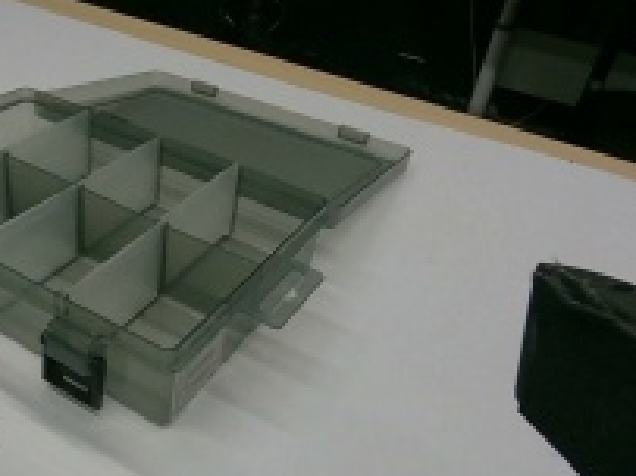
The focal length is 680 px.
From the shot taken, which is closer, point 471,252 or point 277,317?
point 277,317

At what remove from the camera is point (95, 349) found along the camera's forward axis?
22.8 cm

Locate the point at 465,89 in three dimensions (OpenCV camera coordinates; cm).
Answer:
(41.0, -42.6, 207.4)

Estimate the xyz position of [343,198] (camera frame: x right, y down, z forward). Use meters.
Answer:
(0.012, -0.021, 0.379)

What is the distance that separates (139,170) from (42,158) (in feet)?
0.17

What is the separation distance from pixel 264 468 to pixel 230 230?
0.469ft

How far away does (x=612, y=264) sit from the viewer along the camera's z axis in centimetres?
40.2

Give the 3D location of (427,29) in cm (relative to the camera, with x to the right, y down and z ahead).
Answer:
(29.6, -58.3, 201.0)

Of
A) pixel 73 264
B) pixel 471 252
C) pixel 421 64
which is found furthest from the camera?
pixel 421 64

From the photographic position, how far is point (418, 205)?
0.42 m

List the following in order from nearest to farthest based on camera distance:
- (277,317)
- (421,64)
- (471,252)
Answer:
1. (277,317)
2. (471,252)
3. (421,64)

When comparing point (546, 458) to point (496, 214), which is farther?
point (496, 214)

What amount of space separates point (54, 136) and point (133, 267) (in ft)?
0.37

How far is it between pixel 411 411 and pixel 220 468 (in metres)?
0.08

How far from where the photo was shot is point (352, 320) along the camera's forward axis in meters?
0.32

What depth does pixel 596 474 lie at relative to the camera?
0.09m

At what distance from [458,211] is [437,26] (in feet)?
5.54

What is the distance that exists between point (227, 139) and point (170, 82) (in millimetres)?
86

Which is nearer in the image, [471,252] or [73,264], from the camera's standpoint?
[73,264]

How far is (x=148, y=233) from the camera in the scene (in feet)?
0.90

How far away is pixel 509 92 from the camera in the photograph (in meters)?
1.93

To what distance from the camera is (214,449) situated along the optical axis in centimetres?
24.3

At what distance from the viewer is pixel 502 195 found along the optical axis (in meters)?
0.45
